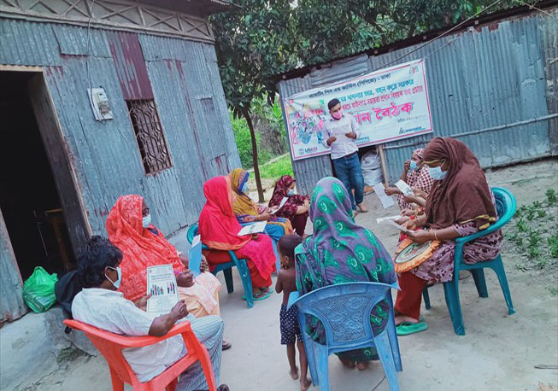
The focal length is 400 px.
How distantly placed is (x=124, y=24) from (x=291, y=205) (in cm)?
341

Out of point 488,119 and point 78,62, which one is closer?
point 78,62

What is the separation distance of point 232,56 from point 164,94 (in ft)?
11.1

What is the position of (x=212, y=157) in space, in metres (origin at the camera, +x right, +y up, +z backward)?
(-1.22, 0.70, -7.27)

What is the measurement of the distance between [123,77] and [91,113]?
0.93 meters

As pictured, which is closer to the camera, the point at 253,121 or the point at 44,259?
the point at 44,259

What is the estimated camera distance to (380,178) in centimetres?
820

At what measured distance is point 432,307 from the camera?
340 cm

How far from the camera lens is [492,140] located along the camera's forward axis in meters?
7.51

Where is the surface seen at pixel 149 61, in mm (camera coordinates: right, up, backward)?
(-1956, 2027, -5965)

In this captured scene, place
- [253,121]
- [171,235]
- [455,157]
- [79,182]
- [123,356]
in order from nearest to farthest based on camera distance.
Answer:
1. [123,356]
2. [455,157]
3. [79,182]
4. [171,235]
5. [253,121]

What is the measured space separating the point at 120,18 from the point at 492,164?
271 inches

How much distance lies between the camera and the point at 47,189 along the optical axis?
6.84 metres

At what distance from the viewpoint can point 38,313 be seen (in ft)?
11.5

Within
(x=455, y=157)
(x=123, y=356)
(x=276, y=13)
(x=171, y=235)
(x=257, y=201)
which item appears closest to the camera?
(x=123, y=356)

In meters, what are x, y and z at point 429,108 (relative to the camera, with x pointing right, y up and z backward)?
(2.89, 1.67, -7.62)

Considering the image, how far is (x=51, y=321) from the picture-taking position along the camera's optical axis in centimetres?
353

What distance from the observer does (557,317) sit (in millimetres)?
2852

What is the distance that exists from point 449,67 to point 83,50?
622 centimetres

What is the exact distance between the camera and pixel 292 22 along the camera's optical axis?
31.0 ft

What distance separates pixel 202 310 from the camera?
3156 mm

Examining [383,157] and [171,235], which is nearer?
[171,235]

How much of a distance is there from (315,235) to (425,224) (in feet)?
4.09
